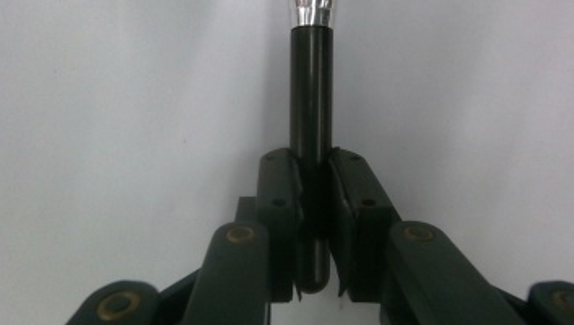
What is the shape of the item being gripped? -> It is a long, straight rod with a rounded end.
Compute the depth of the handle at (311, 90) in camera coordinates. Reply in plain English. -> Estimated at 8.1 cm.
Depth check: is pixel (290, 186) in front of pixel (30, 293) from the camera's point of view? -> yes
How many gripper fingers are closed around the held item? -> Two fingers
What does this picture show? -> A black robotic gripper is holding a slim black handle with a shiny silver part at its top, against a plain pale background.
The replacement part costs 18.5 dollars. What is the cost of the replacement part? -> 18.5 dollars
Give me the depth of pixel (15, 101). Reply in plain English. -> Close to 9.7 cm.
